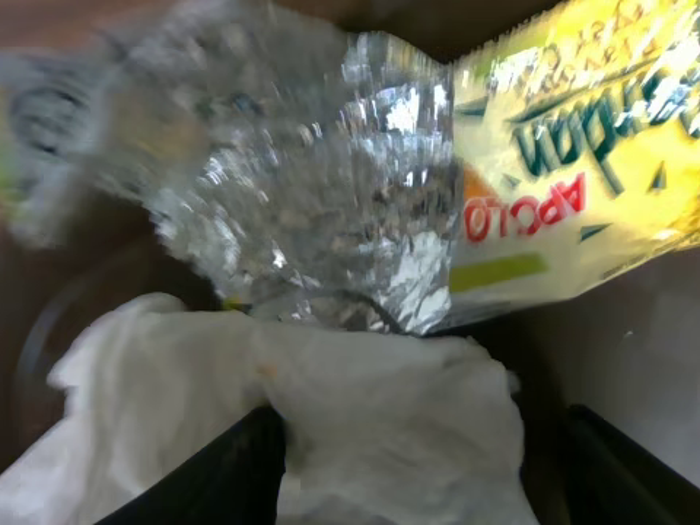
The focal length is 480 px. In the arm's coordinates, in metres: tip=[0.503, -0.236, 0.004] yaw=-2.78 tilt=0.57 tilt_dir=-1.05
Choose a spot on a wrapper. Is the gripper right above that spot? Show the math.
Wrapper: pixel (661, 130)
Spot straight below the gripper: (416, 430)
Offset right in the picture ≈ 0.048 m
Offset up in the picture ≈ 0.060 m
Picture right, in the arm's axes = (cos(yaw), sin(yaw)) = (cos(-2.78), sin(-2.78)) = (-0.935, -0.354)
Picture up, in the arm's axes = (-sin(yaw), cos(yaw)) = (0.354, -0.935)
Move = offset right × picture right + offset up × picture up = 0.048 × (-0.935, -0.354) + 0.060 × (0.354, -0.935) = (-0.024, -0.073) m
New position = tip + move = (0.503, -0.236) + (-0.024, -0.073) = (0.479, -0.309) m
Length of the move = √((-0.024)² + (-0.073)²) = 0.077 m
Lined up (within 0.02 m)? 0.077 ≥ 0.02, so no
